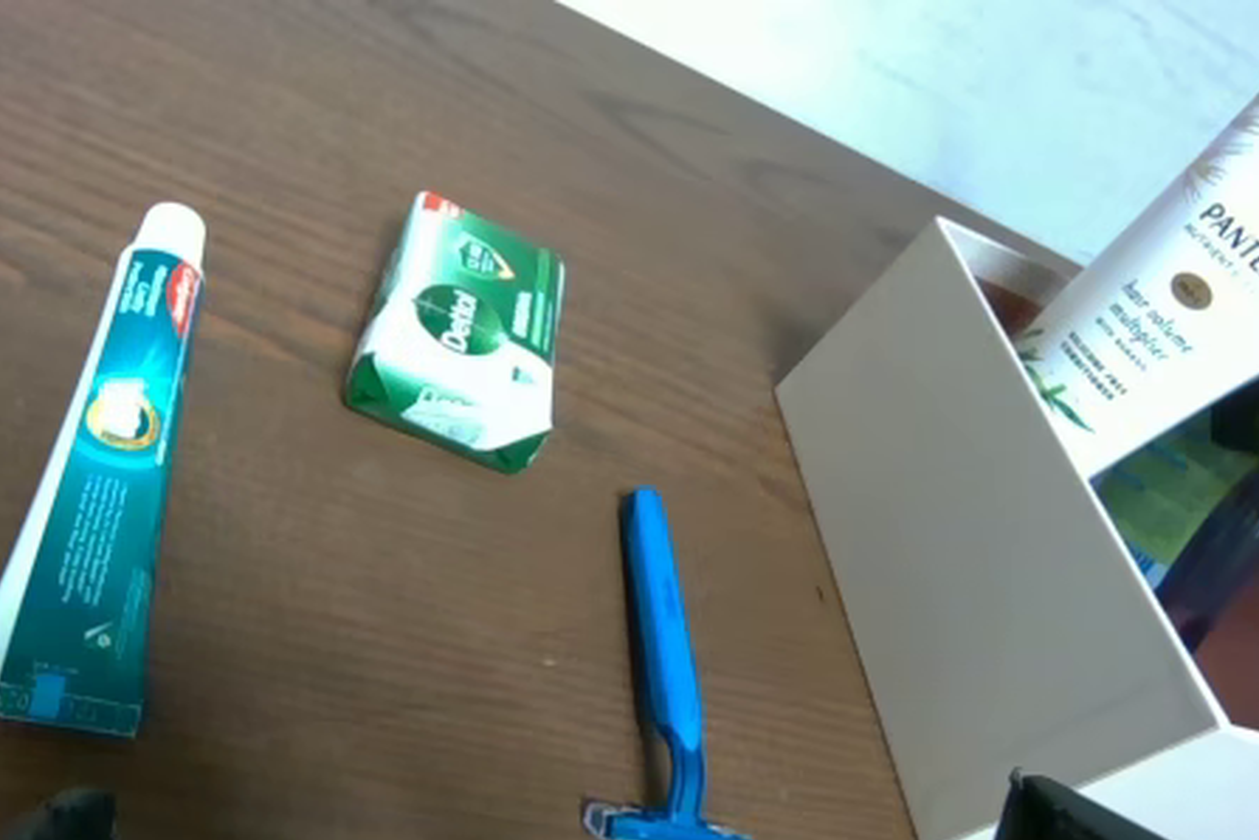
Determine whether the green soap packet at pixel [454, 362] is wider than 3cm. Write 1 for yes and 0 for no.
1

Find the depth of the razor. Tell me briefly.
It's roughly 21.7cm from the lens.

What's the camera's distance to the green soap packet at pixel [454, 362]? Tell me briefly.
Its depth is about 25.5cm.

